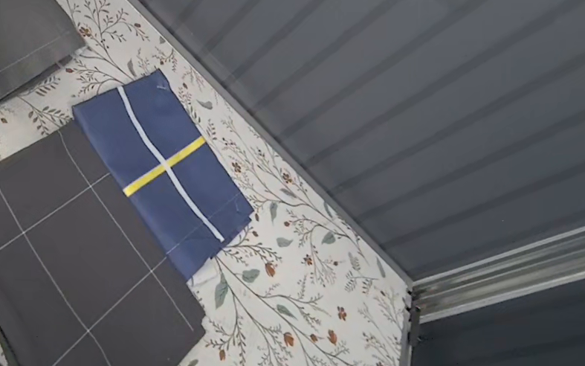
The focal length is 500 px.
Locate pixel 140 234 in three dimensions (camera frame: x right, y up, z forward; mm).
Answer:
(-151, -50, 490)

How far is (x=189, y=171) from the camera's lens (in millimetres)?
583

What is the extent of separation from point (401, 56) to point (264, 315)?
0.34 m

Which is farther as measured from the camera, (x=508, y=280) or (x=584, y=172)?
(x=508, y=280)

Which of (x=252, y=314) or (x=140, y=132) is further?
(x=252, y=314)

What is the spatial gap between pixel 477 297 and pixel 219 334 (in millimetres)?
429

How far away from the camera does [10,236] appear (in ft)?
1.28

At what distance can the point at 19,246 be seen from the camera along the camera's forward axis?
0.39 meters

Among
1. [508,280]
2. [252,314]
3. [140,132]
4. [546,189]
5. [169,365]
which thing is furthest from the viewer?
[508,280]

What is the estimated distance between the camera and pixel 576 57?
644 millimetres

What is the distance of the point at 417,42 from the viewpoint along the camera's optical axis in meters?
0.66

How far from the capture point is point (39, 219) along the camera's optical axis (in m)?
0.42

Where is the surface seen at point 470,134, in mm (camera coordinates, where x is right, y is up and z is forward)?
(207, 62, 724)

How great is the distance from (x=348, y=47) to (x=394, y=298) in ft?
1.10

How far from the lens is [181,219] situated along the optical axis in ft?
1.76

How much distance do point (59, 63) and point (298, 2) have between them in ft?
1.04

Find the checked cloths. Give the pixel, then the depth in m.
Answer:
[77,271], 0.428 m

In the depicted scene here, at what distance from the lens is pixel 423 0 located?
0.63 metres
